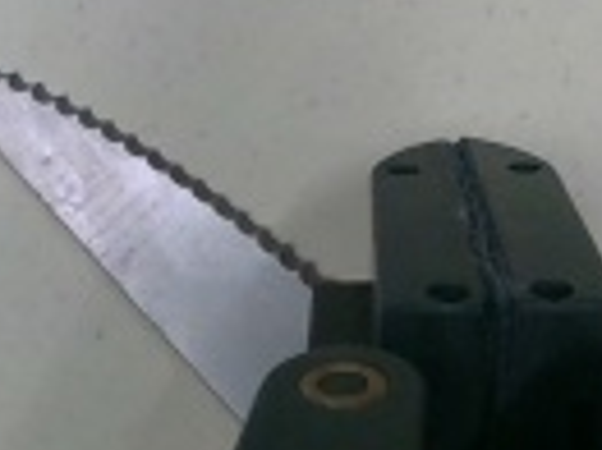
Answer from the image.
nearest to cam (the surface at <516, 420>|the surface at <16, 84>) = The surface at <516, 420>
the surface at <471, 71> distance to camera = 10.8 cm
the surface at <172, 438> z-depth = 11.0 cm
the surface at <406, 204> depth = 9.2 cm
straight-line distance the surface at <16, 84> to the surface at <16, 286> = 2.2 cm
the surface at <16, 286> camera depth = 11.3 cm
